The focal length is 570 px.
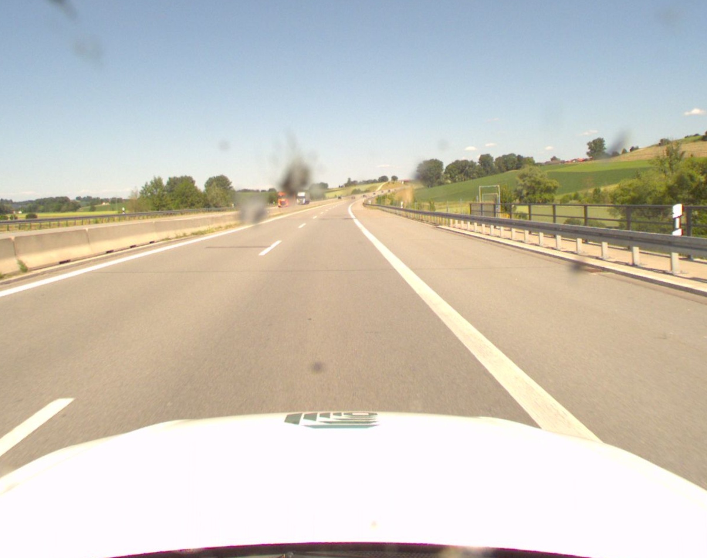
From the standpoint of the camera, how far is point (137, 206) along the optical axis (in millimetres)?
70903

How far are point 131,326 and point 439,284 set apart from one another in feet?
17.8

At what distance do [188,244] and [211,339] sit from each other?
15696 mm

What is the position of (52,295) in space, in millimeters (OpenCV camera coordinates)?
(-5141, 262, 9534)

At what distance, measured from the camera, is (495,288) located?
9945 millimetres

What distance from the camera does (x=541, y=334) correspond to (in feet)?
21.7

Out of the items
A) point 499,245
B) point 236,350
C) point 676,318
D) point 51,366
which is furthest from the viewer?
point 499,245

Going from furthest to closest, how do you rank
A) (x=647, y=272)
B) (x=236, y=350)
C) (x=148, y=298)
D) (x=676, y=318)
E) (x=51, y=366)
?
1. (x=647, y=272)
2. (x=148, y=298)
3. (x=676, y=318)
4. (x=236, y=350)
5. (x=51, y=366)

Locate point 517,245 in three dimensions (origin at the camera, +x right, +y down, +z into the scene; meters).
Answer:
(4.93, -1.06, 17.62)

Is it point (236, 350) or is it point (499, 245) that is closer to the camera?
point (236, 350)

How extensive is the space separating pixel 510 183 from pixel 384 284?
112 feet

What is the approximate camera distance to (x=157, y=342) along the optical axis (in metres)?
6.29

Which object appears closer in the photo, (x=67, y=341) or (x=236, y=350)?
(x=236, y=350)

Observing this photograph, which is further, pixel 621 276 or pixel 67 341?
pixel 621 276

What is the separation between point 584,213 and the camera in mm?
17034

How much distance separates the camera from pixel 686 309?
7910 mm

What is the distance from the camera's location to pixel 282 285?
1042 centimetres

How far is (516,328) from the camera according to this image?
6.89m

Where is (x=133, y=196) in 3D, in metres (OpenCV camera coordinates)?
(-28.71, -10.54, 71.52)

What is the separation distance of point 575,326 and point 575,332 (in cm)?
40

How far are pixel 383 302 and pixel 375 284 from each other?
6.35 feet

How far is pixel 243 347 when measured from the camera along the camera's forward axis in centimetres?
609

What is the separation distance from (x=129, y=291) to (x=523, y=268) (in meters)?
8.02
